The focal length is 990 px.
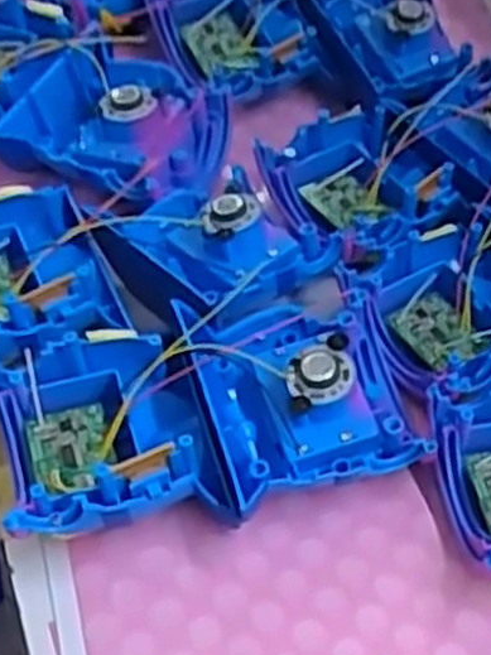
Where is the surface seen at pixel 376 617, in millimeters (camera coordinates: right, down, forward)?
(48, 107, 352)

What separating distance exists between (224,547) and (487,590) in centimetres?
10.2

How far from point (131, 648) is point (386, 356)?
165 millimetres

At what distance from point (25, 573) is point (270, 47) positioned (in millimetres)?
309

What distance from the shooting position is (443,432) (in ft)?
1.253

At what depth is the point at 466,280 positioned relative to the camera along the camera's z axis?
1.430 feet

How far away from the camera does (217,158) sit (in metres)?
0.532

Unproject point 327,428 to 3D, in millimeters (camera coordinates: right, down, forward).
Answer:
(32, 39, 381)

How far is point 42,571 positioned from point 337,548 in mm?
111

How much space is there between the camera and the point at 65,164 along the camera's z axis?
48.9 cm

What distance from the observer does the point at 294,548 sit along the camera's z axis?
373 millimetres

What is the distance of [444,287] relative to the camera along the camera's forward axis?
44.5cm

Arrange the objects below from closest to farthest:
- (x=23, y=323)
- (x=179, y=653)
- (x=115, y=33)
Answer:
(x=179, y=653) < (x=23, y=323) < (x=115, y=33)

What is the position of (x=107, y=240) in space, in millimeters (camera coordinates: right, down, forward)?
(-59, -37, 450)

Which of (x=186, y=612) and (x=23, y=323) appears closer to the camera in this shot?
(x=186, y=612)

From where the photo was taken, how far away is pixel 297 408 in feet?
1.245

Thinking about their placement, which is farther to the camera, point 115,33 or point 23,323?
point 115,33

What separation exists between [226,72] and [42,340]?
0.200m

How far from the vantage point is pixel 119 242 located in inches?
17.68

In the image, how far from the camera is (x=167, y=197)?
473 mm

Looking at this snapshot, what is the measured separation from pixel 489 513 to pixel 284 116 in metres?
0.285

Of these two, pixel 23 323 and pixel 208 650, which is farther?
pixel 23 323

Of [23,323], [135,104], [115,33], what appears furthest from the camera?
[115,33]
